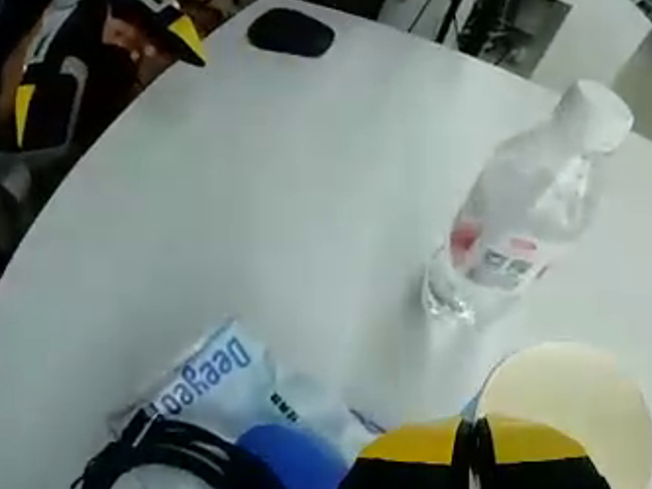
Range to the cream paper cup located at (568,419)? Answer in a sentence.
The picture puts the cream paper cup located at (568,419) at a depth of 109 millimeters.
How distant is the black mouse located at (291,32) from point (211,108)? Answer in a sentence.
The estimated distance from the black mouse located at (291,32) to point (211,108) is 146 millimeters.
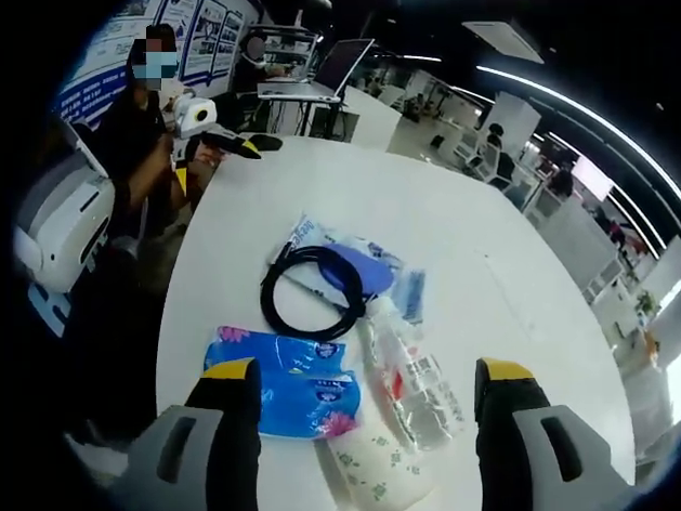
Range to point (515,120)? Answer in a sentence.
The picture puts point (515,120) at a depth of 3162 millimeters.
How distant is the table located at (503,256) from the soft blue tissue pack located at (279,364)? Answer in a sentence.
The estimated distance from the table located at (503,256) to the soft blue tissue pack located at (279,364) is 572 millimeters.
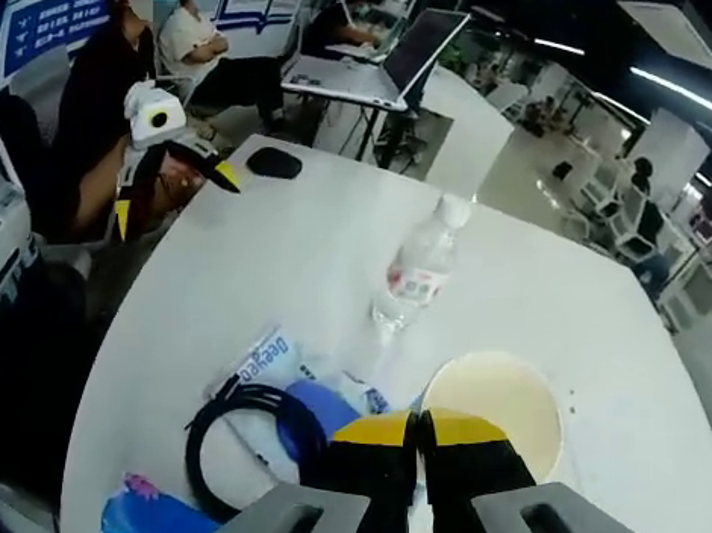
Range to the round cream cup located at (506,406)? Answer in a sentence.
The picture puts the round cream cup located at (506,406) at a depth of 117 millimeters.
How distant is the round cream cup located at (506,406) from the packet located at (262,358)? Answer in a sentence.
The estimated distance from the round cream cup located at (506,406) to the packet located at (262,358) is 230 millimeters.
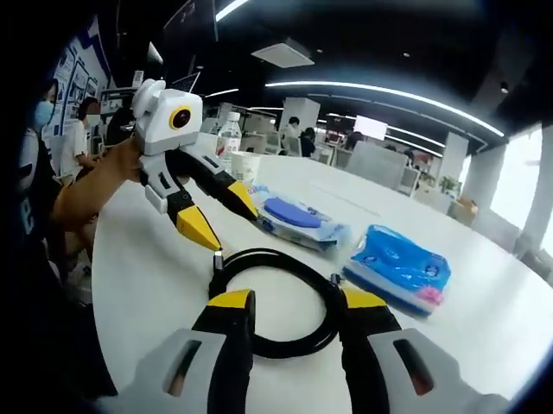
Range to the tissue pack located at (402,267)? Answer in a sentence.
The picture puts the tissue pack located at (402,267) at a depth of 190 millimeters.
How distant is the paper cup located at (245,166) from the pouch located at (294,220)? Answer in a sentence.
The estimated distance from the paper cup located at (245,166) to the pouch located at (294,220) is 170 millimeters.
